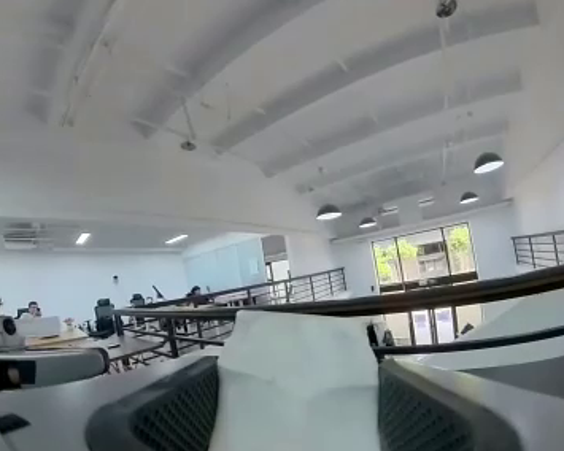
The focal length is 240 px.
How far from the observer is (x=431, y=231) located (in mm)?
6498

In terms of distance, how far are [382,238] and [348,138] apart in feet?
12.044

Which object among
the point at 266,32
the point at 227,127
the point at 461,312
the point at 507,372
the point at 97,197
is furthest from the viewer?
the point at 461,312

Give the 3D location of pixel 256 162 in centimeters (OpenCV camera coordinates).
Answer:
(-62.2, -152.7, 581.0)

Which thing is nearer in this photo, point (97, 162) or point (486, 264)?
point (97, 162)

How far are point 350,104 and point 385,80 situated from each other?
0.765 m

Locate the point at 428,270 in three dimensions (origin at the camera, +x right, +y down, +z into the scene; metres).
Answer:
(4.438, 1.328, 6.479)

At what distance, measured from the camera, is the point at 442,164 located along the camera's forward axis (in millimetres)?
5559

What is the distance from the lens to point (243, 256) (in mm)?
6380

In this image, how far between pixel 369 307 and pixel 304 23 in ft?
10.404

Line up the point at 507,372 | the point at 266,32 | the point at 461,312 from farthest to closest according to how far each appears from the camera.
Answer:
the point at 461,312 → the point at 266,32 → the point at 507,372

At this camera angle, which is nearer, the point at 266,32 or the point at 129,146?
the point at 266,32

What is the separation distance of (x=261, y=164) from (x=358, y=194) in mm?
3250

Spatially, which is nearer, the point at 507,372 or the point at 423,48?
the point at 507,372

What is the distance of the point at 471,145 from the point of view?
4.696m

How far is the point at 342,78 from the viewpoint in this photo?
333.0cm

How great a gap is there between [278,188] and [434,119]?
3.997 metres

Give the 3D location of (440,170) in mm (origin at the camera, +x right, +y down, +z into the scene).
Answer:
(4440, -1628, 5957)

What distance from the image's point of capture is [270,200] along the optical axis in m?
6.024

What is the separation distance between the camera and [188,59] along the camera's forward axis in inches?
104.79

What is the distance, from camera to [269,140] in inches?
195.87

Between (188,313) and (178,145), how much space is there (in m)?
3.655

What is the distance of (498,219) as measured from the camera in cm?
542.1
